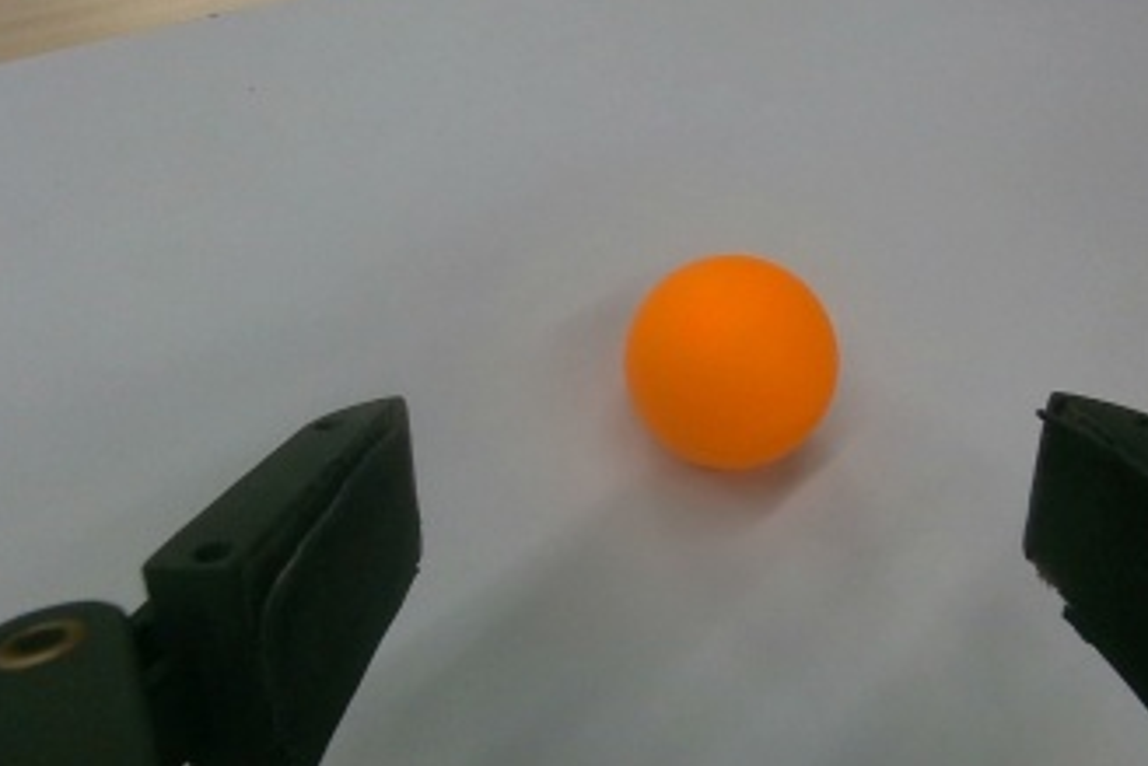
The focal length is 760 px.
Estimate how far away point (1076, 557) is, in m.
0.072
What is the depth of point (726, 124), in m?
0.216
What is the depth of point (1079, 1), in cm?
28.5
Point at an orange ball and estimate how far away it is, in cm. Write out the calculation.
Location: (736, 362)
Endpoints: (624, 365), (838, 365)
Size in the image = 838 - 624 = 214 px
True size ~ 3.8 cm
Distance from the camera = focal length * true size / size in the image = 760 * 3.8 / 214 = 13.5 cm
